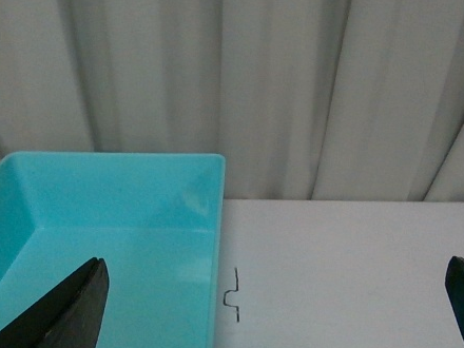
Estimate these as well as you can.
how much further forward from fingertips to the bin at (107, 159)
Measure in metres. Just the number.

0.333

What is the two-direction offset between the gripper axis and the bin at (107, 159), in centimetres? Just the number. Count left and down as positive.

[14.7, 15.1]

